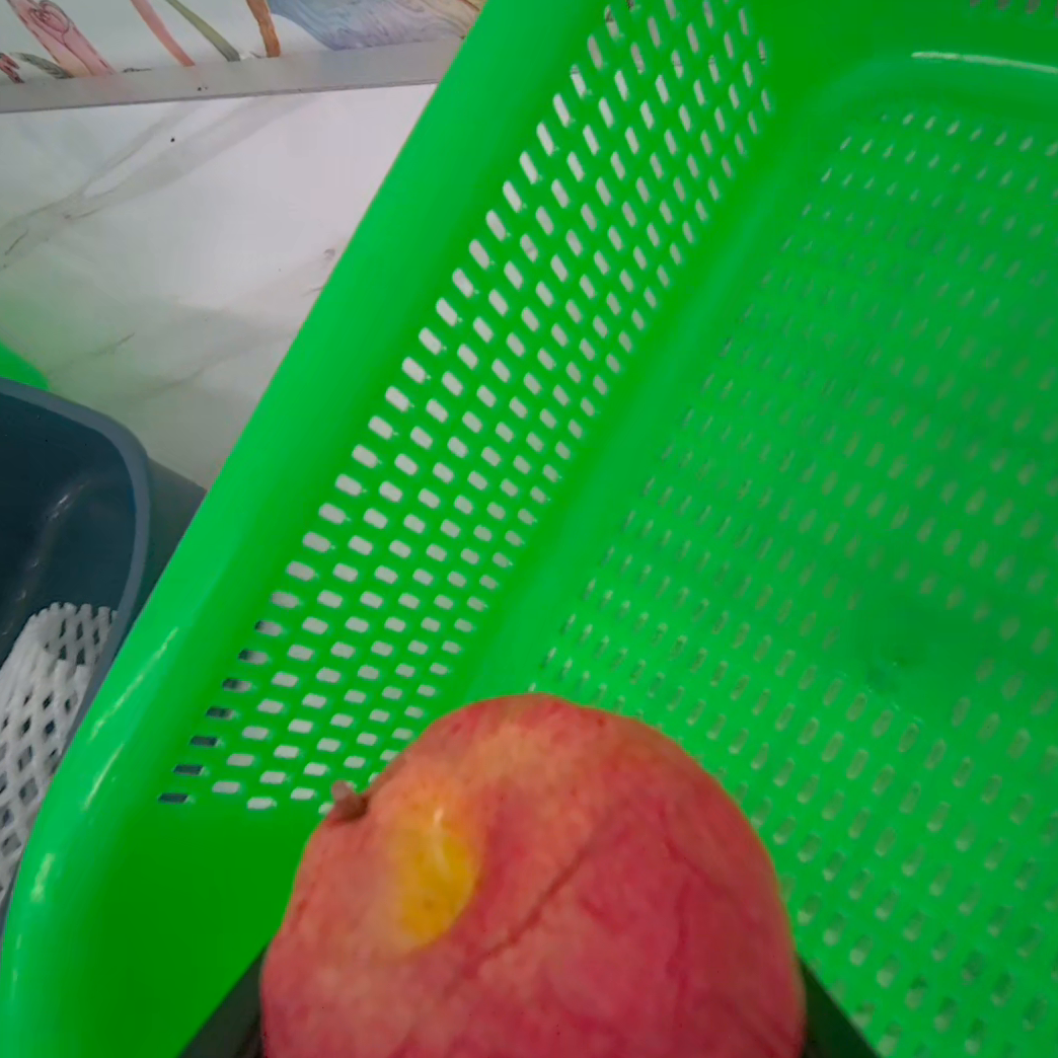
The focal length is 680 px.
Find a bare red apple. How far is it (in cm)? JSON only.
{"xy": [538, 992], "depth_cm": 5.7}
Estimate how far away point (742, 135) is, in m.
0.199
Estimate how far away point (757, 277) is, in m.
0.210
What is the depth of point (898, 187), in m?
0.199
